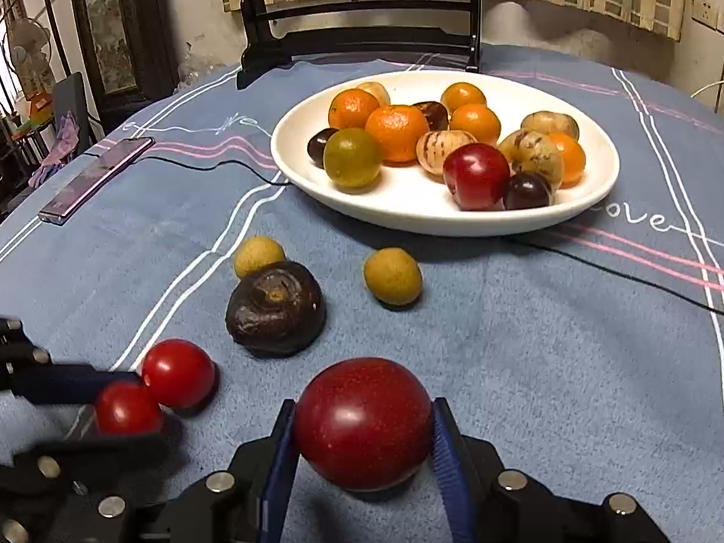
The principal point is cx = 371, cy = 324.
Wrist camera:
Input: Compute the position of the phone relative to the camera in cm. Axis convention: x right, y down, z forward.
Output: (-32.5, -12.5, 30.5)
